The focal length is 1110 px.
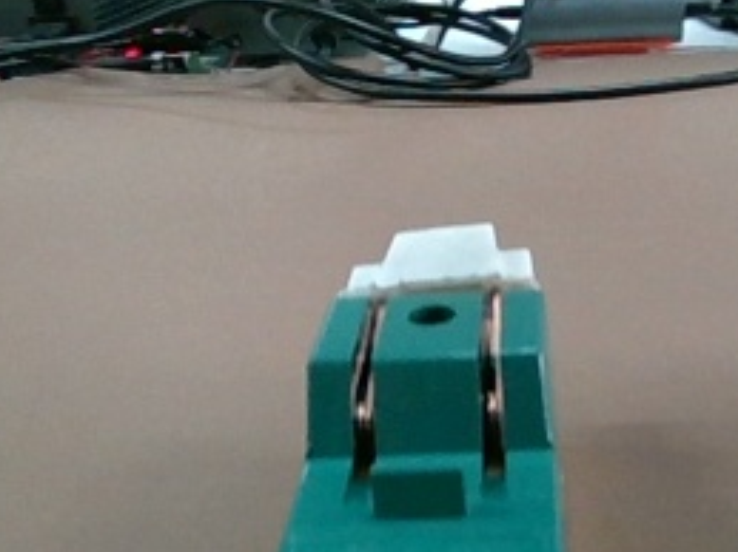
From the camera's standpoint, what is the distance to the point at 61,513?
0.240 m

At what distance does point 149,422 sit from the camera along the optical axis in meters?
0.273

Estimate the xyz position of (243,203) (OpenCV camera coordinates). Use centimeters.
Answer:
(-4.7, -2.7, 42.5)

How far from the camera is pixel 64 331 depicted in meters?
0.329

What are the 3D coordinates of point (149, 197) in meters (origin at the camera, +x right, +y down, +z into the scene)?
(-0.085, -0.030, 0.443)

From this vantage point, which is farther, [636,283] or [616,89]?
[616,89]

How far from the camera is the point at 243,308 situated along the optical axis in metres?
0.331

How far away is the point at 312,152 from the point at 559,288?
18.6 cm

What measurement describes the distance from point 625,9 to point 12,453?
0.481m

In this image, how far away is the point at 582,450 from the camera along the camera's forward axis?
0.239 metres

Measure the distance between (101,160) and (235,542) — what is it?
0.310m

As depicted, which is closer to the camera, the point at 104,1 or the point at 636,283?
the point at 636,283

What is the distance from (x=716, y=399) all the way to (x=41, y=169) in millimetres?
337

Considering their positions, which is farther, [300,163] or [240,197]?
[300,163]

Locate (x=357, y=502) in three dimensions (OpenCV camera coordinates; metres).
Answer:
(-0.002, 0.036, 0.176)

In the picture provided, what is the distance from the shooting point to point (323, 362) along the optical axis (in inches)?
7.39

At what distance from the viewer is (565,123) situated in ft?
1.598

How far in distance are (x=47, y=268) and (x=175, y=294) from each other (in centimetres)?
5.8

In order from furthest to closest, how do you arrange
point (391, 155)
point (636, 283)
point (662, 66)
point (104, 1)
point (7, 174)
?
point (104, 1) > point (662, 66) > point (7, 174) > point (391, 155) > point (636, 283)

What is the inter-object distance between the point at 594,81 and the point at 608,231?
216mm

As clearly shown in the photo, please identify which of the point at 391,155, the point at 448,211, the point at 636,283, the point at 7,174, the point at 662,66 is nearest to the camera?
the point at 636,283

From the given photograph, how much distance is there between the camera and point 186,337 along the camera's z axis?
316mm

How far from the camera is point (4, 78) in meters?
0.694
